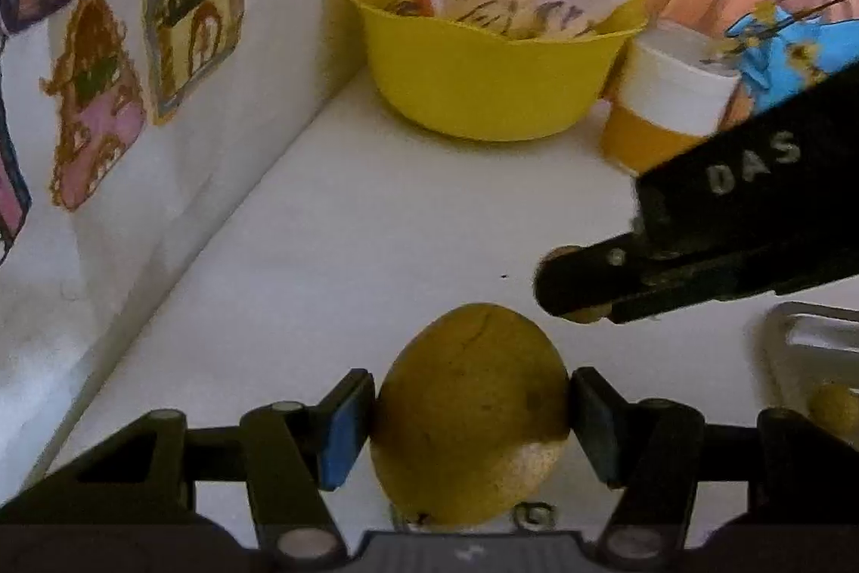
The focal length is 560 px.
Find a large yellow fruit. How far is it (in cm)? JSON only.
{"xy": [468, 431], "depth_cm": 12.9}
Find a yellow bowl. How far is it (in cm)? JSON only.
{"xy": [460, 79], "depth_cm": 32.5}
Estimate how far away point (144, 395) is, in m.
0.18
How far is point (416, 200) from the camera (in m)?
0.32
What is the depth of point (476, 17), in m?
0.29
